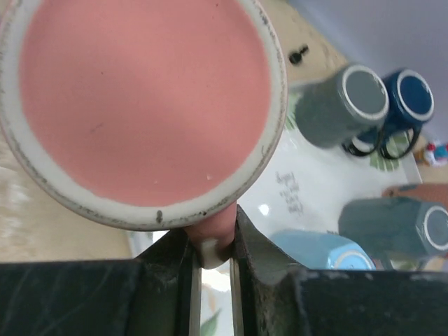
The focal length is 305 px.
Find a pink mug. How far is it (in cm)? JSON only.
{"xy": [141, 105], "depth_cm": 6.7}
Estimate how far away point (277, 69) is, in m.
0.075
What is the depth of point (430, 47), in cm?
44.4
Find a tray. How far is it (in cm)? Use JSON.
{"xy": [298, 192], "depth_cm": 41.0}
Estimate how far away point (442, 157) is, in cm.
44.2
